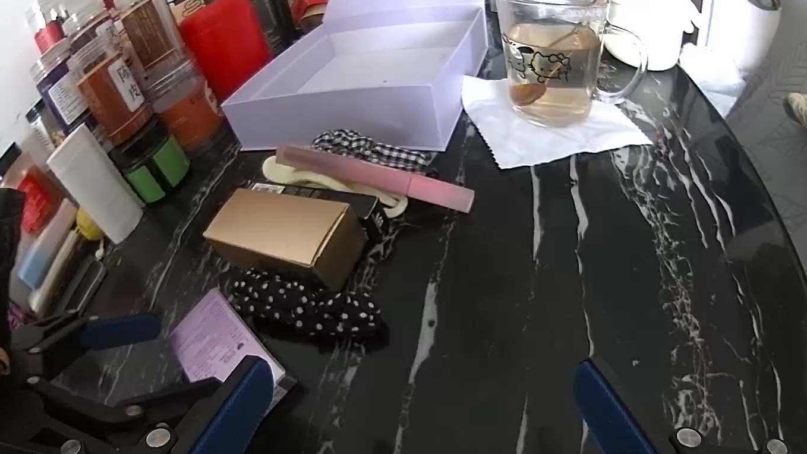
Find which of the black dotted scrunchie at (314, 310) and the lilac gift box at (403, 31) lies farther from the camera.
That's the lilac gift box.
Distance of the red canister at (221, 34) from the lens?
About 0.328 m.
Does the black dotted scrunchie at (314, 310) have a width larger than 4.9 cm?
No
